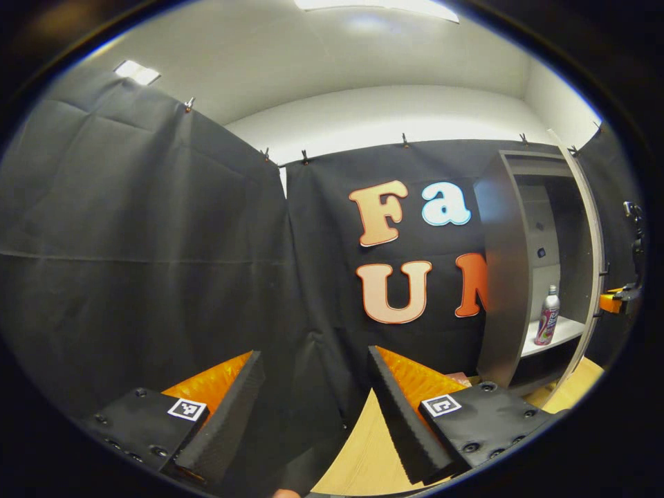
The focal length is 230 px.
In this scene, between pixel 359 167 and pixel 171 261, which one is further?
pixel 359 167

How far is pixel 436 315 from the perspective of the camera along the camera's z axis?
2.973ft

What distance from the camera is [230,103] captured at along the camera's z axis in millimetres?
1706

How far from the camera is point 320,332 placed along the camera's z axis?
1.042 meters

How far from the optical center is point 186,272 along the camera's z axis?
0.479 metres

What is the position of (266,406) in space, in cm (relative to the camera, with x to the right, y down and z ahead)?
(-23.3, 69.4, 62.5)

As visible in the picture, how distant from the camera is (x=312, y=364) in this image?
951 mm

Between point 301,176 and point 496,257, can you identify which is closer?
point 496,257

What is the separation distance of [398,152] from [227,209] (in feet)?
3.011

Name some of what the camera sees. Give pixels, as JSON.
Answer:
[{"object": "door", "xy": [589, 249]}, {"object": "cabinet", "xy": [510, 270]}, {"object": "bottle", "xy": [548, 317]}, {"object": "wooden table", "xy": [364, 456]}]

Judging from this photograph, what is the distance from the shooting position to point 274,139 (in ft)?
5.726

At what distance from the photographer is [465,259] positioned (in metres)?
0.869

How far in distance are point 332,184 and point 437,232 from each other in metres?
0.603

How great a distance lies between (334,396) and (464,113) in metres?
2.462

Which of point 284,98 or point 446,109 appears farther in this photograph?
point 284,98

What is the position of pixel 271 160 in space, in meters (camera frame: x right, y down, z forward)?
(-0.312, -0.537, 1.064)

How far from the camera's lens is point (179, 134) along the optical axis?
1.517 feet

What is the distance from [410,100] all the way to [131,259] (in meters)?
2.103
